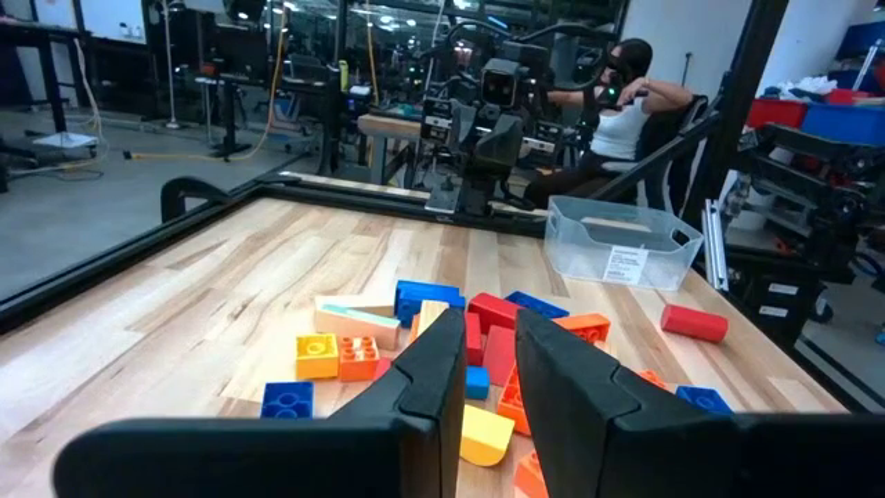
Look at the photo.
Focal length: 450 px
Relative to the gripper's fingertips, which is farther away, the small red block at (696,324) or the blue brick at (477,374)?

small red block

Do the gripper's fingertips sit more than 0.3 meters away from the yellow cube at (314,346), measured in a straight line?

No

